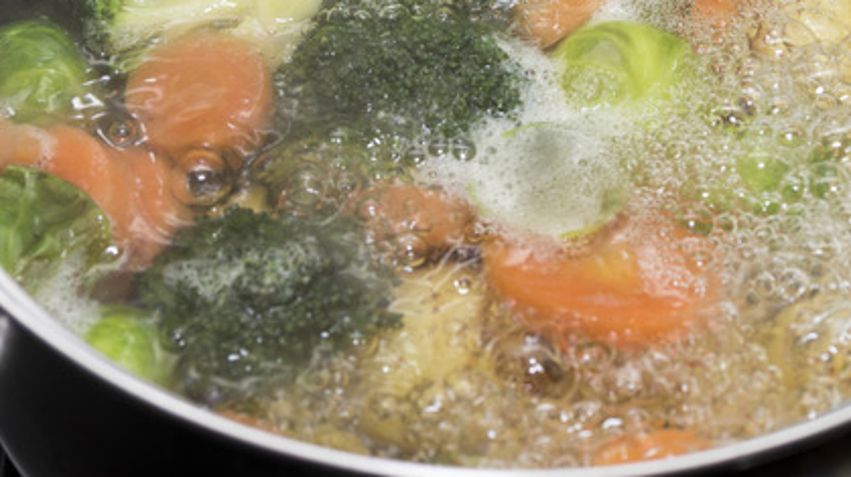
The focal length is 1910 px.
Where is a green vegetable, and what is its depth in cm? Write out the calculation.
Pixel: (265, 299)
Endpoints: (159, 321), (393, 273)
Apparent size = √((393 − 159)² + (321 − 273)²) = 239 px
Real size ≈ 4.1 cm
Depth = focal length × real size ÷ apparent size = 1910 × 4.1 ÷ 239 = 32.8 cm
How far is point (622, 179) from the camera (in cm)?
34.9
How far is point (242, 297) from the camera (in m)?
0.326
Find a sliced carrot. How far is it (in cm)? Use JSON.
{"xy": [82, 169], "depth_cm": 34.3}
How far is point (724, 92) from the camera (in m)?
0.363
